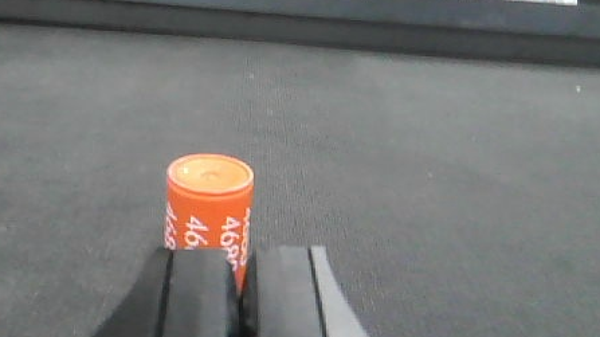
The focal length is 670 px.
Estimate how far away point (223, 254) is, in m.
0.104
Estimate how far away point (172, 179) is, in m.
0.348
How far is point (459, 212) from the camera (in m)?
0.500
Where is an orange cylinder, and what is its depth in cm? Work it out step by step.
Position in the image: (211, 185)
Endpoints: (165, 218), (248, 224)
Size in pixels = sqrt((248 - 165)^2 + (224 - 218)^2) = 83 px
Real size ≈ 4.4 cm
Distance = focal length * real size / size in pixels = 670 * 4.4 / 83 = 35.5 cm
